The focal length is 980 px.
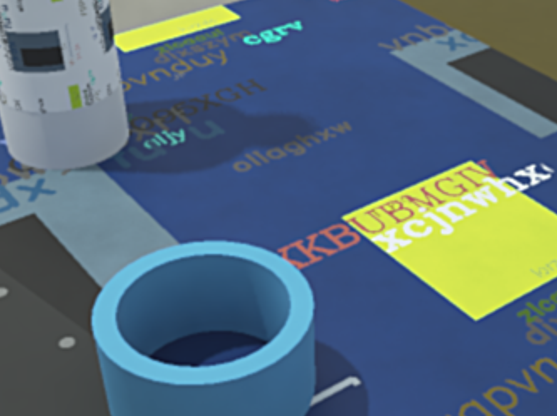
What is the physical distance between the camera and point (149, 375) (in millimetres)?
397

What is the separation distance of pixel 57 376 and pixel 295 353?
0.126 metres

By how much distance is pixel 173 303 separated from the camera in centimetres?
47.2

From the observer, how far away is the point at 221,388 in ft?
1.293

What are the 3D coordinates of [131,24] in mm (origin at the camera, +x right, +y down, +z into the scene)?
(-133, -167, 925)

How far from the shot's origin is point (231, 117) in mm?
666

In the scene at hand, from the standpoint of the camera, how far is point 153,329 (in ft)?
1.547

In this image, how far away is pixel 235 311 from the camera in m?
0.480

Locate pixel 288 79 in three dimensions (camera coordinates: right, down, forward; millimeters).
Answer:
(8, -91, 709)

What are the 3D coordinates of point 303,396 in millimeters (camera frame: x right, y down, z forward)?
(11, 84, 432)

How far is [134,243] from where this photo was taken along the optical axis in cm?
55.3

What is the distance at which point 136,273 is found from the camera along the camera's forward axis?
17.79 inches

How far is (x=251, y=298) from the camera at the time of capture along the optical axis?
471mm
